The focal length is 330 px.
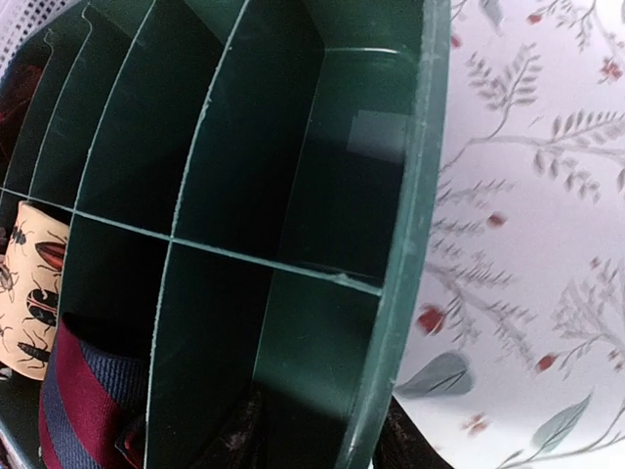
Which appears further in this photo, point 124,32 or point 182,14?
point 124,32

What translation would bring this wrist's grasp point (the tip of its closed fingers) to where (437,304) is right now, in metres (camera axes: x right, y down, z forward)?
(0.047, -0.024, 0.029)

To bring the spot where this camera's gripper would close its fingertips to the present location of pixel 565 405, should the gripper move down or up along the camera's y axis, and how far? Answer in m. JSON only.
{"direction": "down", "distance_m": 0.018}

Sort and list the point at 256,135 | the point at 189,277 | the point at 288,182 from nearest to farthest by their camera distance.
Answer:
the point at 189,277
the point at 256,135
the point at 288,182

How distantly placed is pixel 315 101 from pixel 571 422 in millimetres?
181

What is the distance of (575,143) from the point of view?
10.9 cm

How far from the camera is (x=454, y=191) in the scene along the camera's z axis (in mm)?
126

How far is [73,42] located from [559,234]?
27.8cm

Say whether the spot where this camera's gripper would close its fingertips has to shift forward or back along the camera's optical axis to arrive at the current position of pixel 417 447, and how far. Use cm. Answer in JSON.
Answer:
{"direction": "back", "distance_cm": 3.3}

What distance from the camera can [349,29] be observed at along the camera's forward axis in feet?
0.424

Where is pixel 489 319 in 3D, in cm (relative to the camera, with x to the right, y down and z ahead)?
(6.8, 3.4, 11.4)

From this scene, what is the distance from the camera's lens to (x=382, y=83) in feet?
0.443

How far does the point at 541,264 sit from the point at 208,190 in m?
0.124

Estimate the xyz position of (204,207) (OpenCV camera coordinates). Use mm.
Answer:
(-31, -7, 92)

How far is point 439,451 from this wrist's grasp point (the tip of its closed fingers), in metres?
0.066

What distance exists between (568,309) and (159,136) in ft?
0.606

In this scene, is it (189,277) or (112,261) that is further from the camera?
(112,261)

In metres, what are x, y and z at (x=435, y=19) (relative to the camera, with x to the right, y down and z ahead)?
(0.027, -0.047, 0.060)

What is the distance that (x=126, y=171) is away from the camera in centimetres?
12.0

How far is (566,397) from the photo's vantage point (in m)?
0.096

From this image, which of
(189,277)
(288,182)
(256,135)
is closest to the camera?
(189,277)

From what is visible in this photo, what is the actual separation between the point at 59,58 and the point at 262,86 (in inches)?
6.28

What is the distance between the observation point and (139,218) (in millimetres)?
128

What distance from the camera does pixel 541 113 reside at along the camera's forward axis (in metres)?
0.116

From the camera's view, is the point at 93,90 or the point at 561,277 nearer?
the point at 561,277

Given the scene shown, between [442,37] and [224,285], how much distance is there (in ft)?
0.303

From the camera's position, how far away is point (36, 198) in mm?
120
